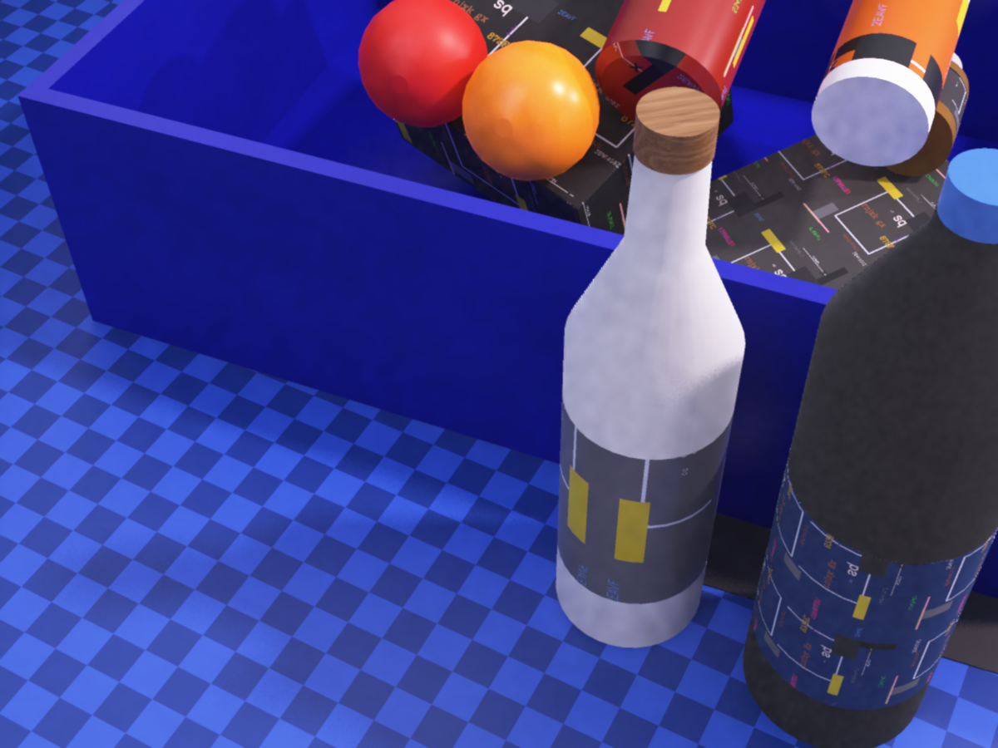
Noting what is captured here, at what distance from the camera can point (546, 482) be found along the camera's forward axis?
0.744 m

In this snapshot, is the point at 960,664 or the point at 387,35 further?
the point at 387,35

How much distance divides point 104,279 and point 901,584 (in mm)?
502

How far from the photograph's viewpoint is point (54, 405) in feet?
2.588

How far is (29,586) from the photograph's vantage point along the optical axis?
2.300 ft

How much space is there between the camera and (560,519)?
64.3cm

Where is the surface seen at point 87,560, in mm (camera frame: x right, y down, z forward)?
(-221, 100, 712)

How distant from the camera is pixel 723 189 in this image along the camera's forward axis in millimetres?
836

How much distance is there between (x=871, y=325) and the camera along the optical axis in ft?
1.535

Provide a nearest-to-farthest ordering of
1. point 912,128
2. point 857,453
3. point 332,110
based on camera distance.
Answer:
1. point 857,453
2. point 912,128
3. point 332,110

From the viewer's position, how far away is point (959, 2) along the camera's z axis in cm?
75.4

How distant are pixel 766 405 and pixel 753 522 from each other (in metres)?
0.093

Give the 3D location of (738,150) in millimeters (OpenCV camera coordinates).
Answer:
(170, -159, 941)

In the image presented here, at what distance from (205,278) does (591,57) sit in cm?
27.1

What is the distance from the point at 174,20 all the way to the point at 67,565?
1.101 feet

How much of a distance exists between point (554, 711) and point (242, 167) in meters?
0.317

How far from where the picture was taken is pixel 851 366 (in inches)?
18.67

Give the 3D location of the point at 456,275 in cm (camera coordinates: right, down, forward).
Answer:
(-2.2, -5.0, 67.6)

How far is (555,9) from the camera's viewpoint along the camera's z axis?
0.836m

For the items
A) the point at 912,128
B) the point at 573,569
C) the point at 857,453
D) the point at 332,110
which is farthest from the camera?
the point at 332,110

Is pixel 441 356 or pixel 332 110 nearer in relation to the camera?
pixel 441 356

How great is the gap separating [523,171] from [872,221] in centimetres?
21.4
